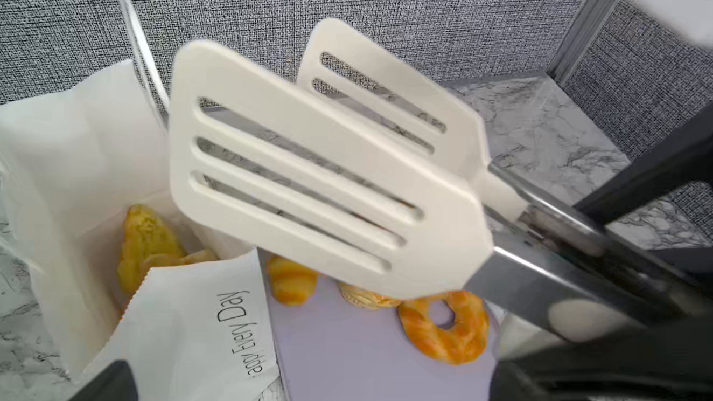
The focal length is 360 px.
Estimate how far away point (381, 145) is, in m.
0.088
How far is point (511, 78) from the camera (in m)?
0.774
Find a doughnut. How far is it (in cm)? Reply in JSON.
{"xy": [456, 345], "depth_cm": 40.9}
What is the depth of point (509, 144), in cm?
64.9
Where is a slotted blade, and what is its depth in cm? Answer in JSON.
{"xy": [398, 237], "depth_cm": 10.2}
